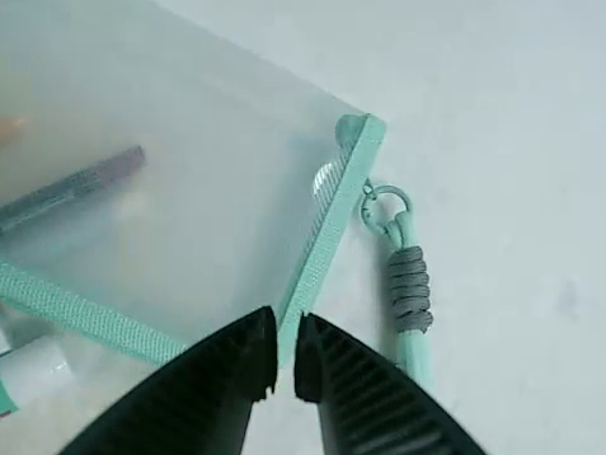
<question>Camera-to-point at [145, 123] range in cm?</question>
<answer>25.3 cm</answer>
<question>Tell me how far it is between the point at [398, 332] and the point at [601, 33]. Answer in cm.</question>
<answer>21.7 cm</answer>
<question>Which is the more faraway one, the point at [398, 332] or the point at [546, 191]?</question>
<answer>The point at [546, 191]</answer>
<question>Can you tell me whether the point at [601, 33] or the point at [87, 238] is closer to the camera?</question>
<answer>The point at [87, 238]</answer>
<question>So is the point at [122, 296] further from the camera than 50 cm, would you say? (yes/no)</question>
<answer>No</answer>
